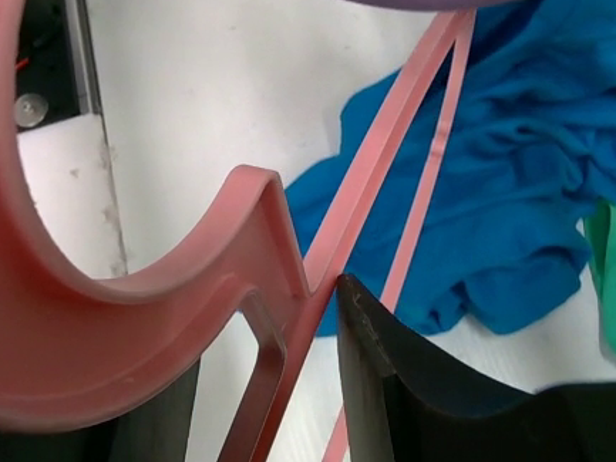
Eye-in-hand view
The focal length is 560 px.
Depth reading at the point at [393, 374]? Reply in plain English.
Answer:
Depth: 8.2 cm.
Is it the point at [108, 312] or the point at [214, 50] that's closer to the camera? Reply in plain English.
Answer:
Should be the point at [108, 312].
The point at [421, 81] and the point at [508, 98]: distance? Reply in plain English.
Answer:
Looks like 20.2 cm.
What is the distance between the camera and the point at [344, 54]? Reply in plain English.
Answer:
Somewhere near 43.9 cm.
